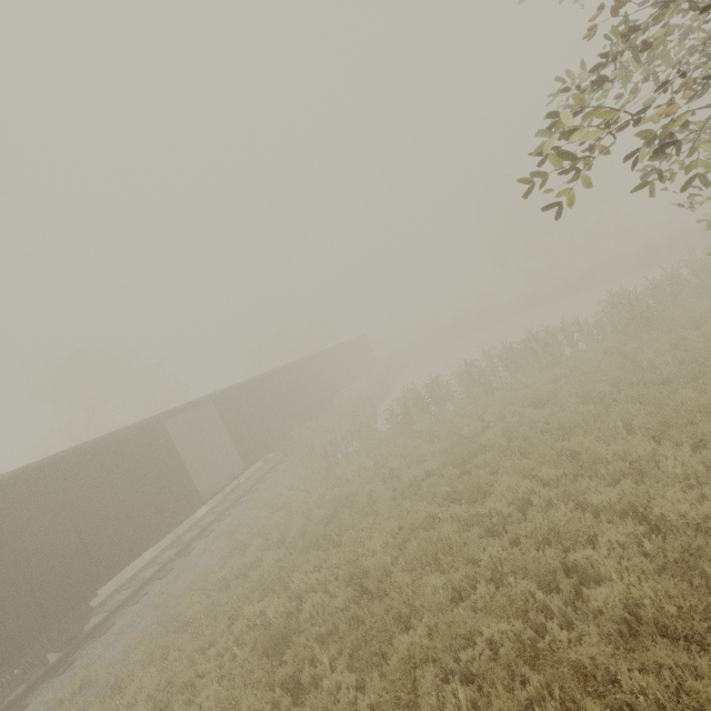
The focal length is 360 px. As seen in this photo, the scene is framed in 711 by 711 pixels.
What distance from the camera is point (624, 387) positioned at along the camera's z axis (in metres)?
9.81

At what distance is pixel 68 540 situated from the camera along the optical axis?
9312 mm

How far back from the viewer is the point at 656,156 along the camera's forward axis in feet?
11.7

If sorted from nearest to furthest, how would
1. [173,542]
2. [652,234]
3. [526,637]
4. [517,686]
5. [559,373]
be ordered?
[517,686] → [526,637] → [559,373] → [173,542] → [652,234]

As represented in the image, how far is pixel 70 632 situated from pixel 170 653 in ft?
11.6

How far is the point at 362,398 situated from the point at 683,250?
27169mm

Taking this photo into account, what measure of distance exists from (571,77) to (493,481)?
7697mm

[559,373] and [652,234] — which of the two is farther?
[652,234]

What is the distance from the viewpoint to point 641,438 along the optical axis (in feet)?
22.9

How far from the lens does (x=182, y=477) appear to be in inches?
511

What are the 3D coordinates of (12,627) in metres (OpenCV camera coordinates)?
(-7.54, 5.98, 7.82)

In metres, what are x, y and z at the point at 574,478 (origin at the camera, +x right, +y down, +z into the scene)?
(4.46, 2.50, 7.23)

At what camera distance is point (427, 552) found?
676 cm

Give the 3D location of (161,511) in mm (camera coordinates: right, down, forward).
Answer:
(-6416, 5166, 11766)

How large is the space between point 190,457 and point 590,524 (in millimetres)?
17017

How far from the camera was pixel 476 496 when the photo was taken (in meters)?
8.01

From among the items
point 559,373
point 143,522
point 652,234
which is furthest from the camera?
point 652,234

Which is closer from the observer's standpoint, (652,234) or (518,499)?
(518,499)

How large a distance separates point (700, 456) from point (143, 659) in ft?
37.4

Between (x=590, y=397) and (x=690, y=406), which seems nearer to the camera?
(x=690, y=406)
